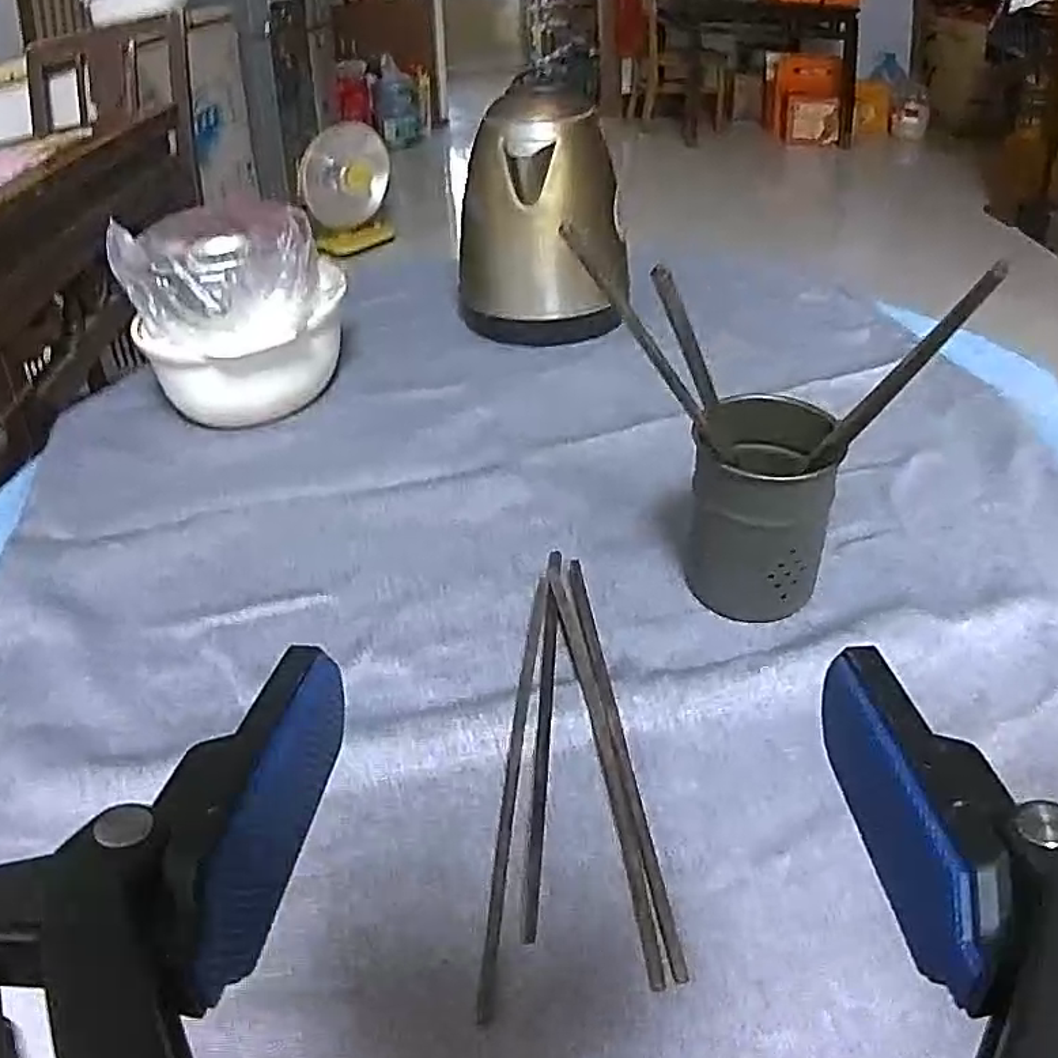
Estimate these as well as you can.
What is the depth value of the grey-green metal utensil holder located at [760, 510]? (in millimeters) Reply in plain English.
Along the camera's viewing axis, the grey-green metal utensil holder located at [760, 510] is 412 millimeters out.
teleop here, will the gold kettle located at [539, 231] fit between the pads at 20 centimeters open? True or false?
true
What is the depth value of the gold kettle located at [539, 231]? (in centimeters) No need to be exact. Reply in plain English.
The camera is separated from the gold kettle located at [539, 231] by 70 centimeters.
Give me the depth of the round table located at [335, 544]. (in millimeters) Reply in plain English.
Measured from the camera, the round table located at [335, 544] is 516 millimeters away.
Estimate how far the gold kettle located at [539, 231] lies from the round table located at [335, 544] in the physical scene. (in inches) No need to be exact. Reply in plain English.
Measured point to point, the round table located at [335, 544] and the gold kettle located at [539, 231] are 13 inches apart.
